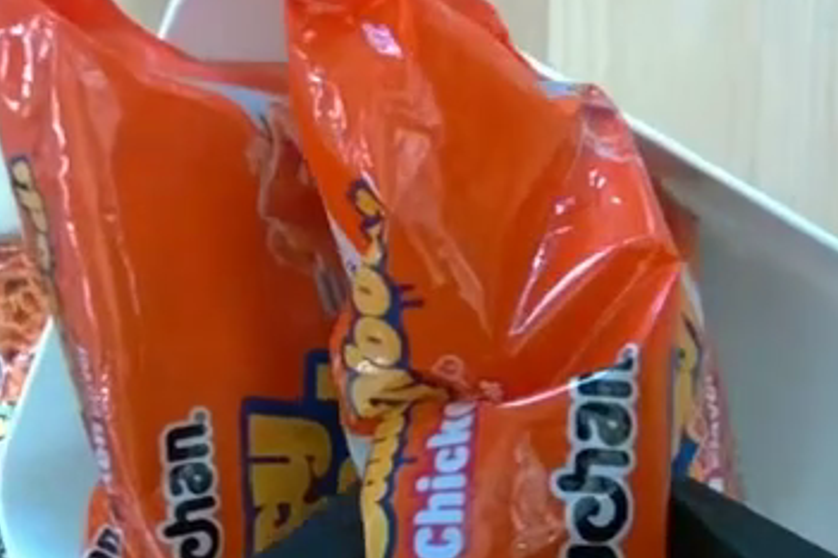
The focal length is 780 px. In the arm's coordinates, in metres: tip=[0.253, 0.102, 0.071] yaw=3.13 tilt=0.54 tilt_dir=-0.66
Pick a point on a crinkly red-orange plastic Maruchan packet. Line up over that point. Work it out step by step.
Crinkly red-orange plastic Maruchan packet: at (490, 382)
Spot straight below the gripper: (520, 500)
Error right in the image ≈ 0.005 m, after correcting for the viewing angle (in raw pixels, the point is left of the landing spot)
Error up in the image ≈ 0.018 m
Image right, in the arm's axes = (cos(yaw), sin(yaw)) = (cos(3.13), sin(3.13)) = (-1.000, 0.012)
Image up, in the arm's axes = (-sin(yaw), cos(yaw)) = (-0.012, -1.000)
Move = error right · image right + error up · image up = 0.005 · (-1.000, 0.012) + 0.018 · (-0.012, -1.000) = (-0.005, -0.018) m
Goal = tip + move = (0.253, 0.102) + (-0.005, -0.018) = (0.248, 0.084) m
Length of the move = √((-0.005)² + (-0.018)²) = 0.019 m
Already lined up (within 0.02 m)? 0.019 < 0.02, so yes
